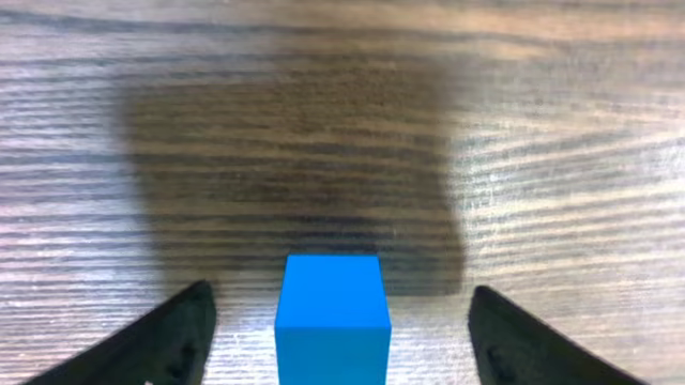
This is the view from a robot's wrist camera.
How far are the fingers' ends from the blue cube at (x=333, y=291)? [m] 0.016 metres.
